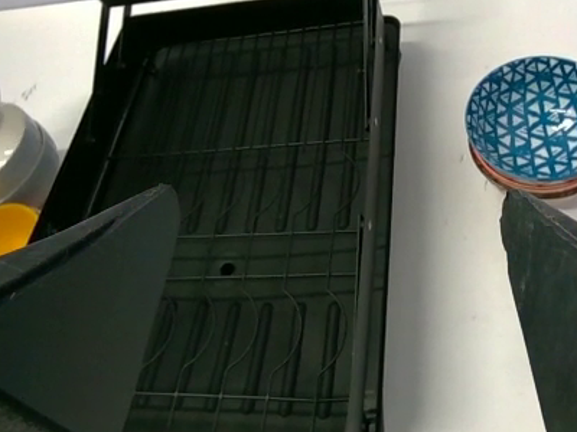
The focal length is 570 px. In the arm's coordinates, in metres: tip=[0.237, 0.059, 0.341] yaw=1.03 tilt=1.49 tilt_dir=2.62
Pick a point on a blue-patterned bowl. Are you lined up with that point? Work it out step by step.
Blue-patterned bowl: pixel (541, 115)
Spot straight below the gripper: (458, 411)
Gap right in the picture: about 0.096 m
Gap up in the picture: about 0.226 m
Picture right, in the arm's axes = (cos(yaw), sin(yaw)) = (cos(1.03), sin(1.03)) = (0.515, 0.857)
Picture up, in the arm's axes = (-sin(yaw), cos(yaw)) = (-0.857, 0.515)
Move = gap right * picture right + gap up * picture up = 0.096 * (0.515, 0.857) + 0.226 * (-0.857, 0.515) = (-0.144, 0.199) m
Target = tip + move = (0.237, 0.059) + (-0.144, 0.199) = (0.093, 0.258) m
Distance to move = sqrt((-0.144)^2 + 0.199^2) = 0.246 m
Lined up (within 0.02 m)? 0.246 >= 0.02, so no
